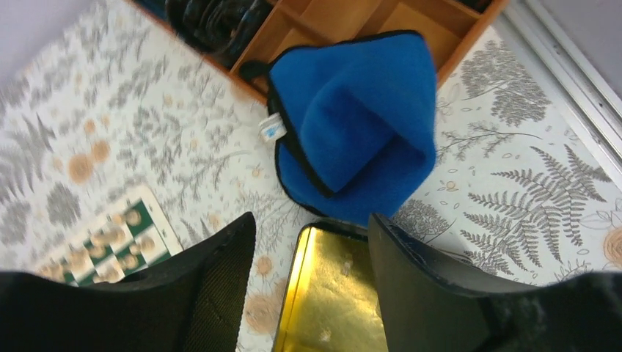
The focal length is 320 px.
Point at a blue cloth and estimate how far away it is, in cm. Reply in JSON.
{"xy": [353, 88], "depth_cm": 22.2}
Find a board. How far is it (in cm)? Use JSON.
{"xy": [126, 241], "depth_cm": 40.6}
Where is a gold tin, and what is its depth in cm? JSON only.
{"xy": [331, 320], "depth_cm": 34.0}
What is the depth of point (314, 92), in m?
0.257
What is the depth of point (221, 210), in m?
0.376
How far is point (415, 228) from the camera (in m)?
0.324
